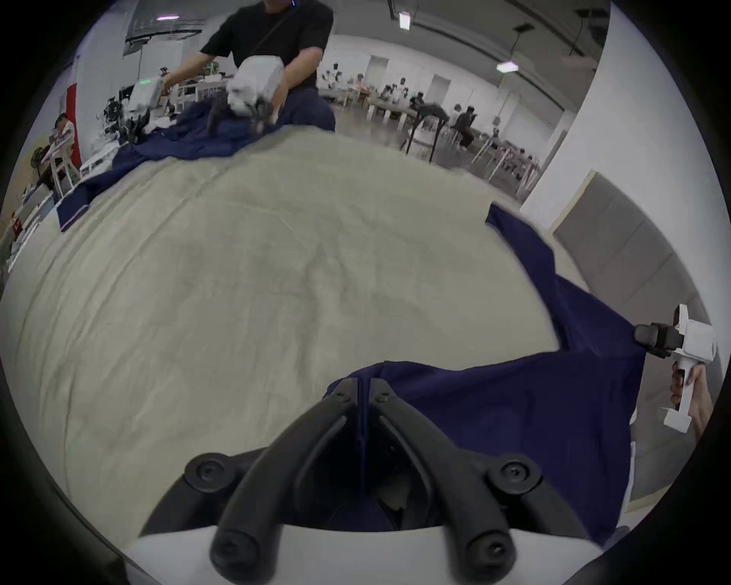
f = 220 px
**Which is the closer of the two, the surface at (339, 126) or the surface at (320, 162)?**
surface at (320, 162)

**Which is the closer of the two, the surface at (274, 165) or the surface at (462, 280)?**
surface at (462, 280)

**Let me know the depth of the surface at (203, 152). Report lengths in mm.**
327

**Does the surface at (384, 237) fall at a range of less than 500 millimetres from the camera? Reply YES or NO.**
YES.

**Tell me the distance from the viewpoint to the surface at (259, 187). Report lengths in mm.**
291

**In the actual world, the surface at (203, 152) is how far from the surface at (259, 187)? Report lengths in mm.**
249

